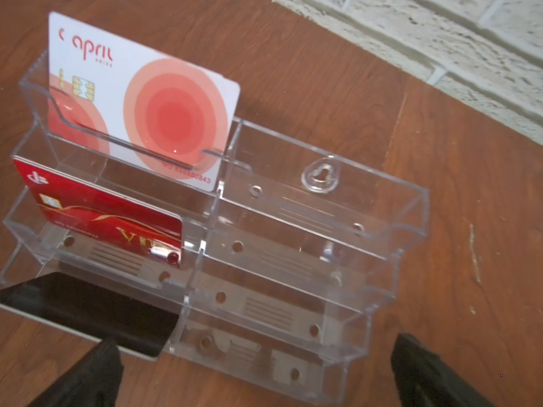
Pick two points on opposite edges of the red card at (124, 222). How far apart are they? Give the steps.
Physical size ~ 8.6 cm
Edge pixels: (28, 187), (181, 243)
Size in the image = sqrt((181 - 28)**2 + (243 - 187)**2) = 163 px
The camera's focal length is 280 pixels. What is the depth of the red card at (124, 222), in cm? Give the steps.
Distance from the camera = focal length * physical size / size in the image = 280 * 8.6 / 163 = 14.8 cm
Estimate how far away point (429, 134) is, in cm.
30.5
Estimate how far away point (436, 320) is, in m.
0.217
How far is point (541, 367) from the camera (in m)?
0.215
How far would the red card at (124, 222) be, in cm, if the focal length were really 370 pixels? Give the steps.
Distance from the camera = focal length * physical size / size in the image = 370 * 8.6 / 163 = 19.5 cm
